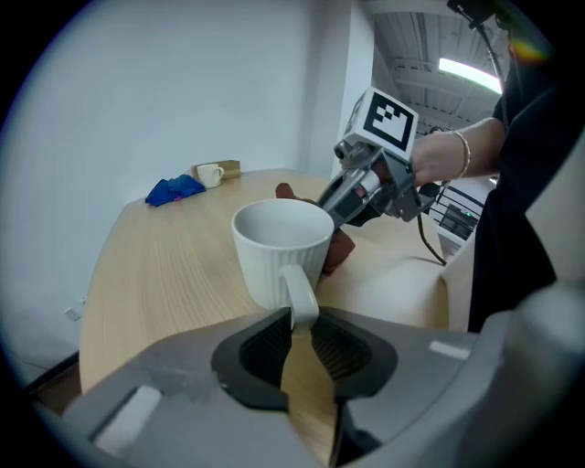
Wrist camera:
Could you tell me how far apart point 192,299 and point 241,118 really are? Approximately 0.900 m
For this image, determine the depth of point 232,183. Approximately 0.569 m
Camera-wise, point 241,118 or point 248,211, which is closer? Point 248,211
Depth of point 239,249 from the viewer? Approximately 0.119 m
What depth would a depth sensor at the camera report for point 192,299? Approximately 0.142 m
